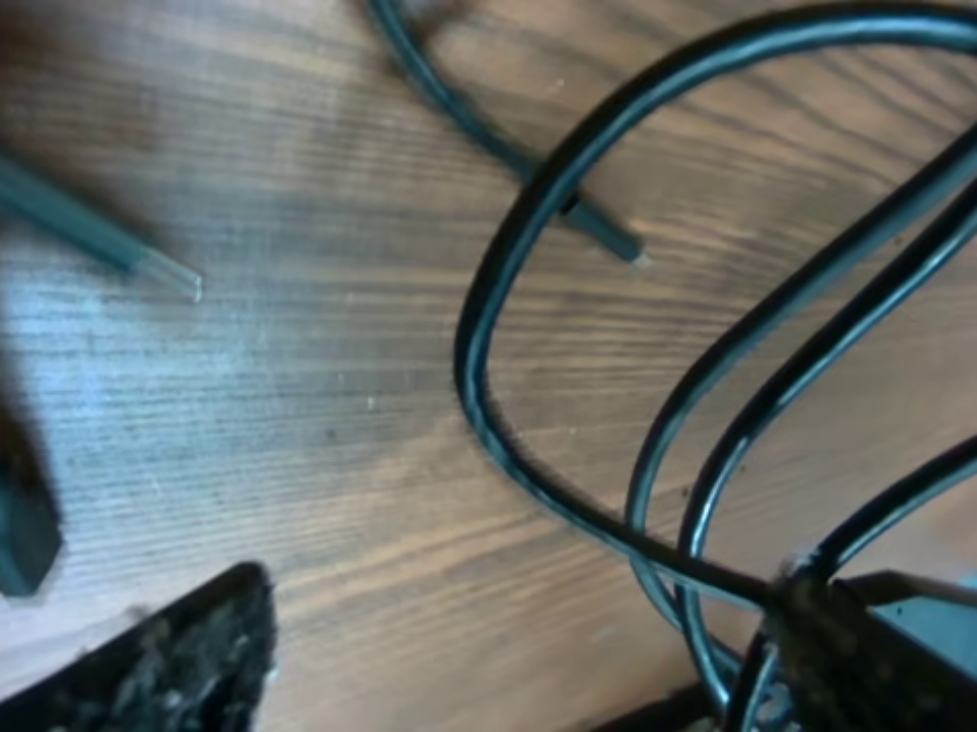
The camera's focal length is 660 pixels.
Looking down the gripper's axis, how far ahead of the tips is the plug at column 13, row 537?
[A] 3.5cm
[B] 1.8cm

B

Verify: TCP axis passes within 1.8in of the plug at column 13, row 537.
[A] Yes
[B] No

B

